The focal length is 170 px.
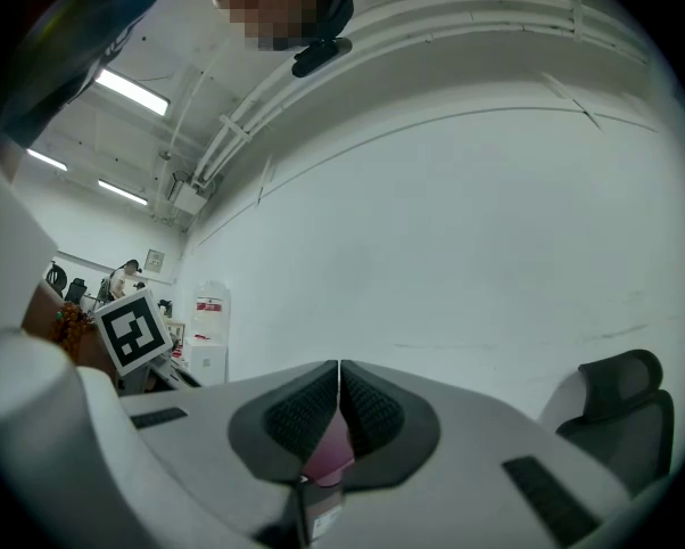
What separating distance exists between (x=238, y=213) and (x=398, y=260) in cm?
178.6

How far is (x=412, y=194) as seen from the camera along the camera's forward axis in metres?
0.661

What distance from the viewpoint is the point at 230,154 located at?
1.492m

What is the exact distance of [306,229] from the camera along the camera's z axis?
942 mm

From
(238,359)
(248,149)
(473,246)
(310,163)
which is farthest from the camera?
(248,149)

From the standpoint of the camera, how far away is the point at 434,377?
0.454 meters

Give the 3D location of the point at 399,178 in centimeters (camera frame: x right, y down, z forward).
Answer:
(26.7, -44.5, 71.3)

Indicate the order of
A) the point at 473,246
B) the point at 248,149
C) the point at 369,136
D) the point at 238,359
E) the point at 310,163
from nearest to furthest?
the point at 473,246, the point at 369,136, the point at 238,359, the point at 310,163, the point at 248,149

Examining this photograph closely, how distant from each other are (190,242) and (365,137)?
4.075 metres

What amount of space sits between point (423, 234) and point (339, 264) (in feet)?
1.215

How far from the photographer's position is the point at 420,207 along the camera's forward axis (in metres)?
0.629

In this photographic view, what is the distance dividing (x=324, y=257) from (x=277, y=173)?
1.215 meters

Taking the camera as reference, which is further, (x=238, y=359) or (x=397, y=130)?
(x=238, y=359)

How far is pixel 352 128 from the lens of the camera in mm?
1086

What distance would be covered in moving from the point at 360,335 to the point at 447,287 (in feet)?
1.154

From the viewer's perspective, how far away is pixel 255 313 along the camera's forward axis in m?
1.002

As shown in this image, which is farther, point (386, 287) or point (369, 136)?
point (369, 136)

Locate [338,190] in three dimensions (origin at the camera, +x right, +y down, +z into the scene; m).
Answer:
(-0.021, -0.465, 0.895)

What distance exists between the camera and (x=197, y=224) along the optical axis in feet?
9.460

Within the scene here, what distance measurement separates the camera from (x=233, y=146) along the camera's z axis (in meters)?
1.388

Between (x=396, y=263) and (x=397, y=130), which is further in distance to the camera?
(x=397, y=130)

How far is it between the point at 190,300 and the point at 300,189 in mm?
2334

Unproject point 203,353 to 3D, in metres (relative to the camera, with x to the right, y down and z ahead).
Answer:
(-0.993, 0.567, 0.955)
